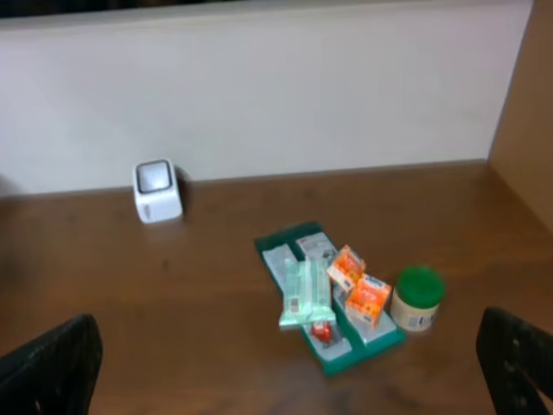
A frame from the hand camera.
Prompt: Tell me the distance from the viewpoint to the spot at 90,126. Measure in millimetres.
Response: 817

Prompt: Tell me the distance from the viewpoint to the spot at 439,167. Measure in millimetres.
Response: 897

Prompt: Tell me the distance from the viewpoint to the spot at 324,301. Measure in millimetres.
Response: 567

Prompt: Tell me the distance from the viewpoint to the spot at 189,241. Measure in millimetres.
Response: 753

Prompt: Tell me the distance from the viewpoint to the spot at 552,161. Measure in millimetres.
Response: 695

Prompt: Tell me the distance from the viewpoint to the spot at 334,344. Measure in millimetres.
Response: 546

